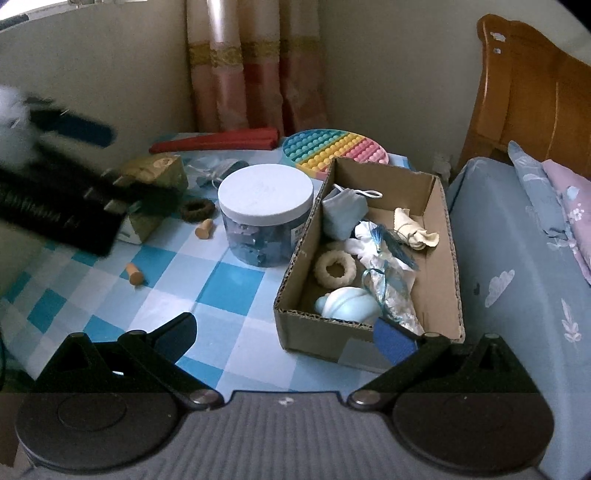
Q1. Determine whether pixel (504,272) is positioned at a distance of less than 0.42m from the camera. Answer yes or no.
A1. No.

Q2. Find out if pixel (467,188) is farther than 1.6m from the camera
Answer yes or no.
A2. No.

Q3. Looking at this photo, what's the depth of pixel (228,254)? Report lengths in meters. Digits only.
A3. 0.308

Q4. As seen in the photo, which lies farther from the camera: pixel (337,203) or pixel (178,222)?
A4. pixel (178,222)

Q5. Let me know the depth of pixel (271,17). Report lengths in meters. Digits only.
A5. 0.485

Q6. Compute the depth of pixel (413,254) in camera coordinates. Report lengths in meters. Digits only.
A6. 0.293

